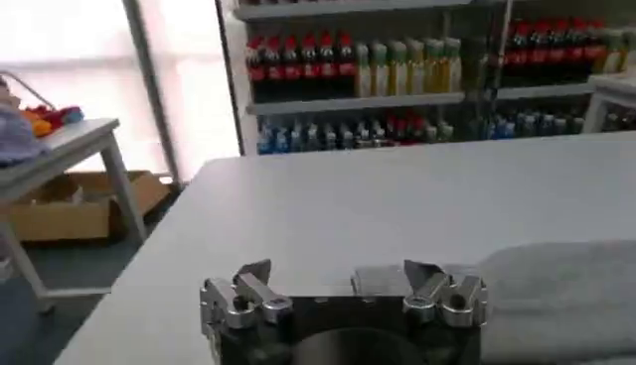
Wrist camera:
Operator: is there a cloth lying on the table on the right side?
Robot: Yes, there is.
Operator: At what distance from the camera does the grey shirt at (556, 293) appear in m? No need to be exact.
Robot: 0.3 metres
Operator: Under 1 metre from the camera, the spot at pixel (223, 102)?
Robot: No
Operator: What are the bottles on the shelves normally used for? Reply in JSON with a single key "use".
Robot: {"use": "holding drinks"}
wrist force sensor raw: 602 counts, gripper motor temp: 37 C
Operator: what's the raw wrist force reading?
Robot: The wrist force sensor reads 602 counts.
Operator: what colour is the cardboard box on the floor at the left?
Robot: Brown
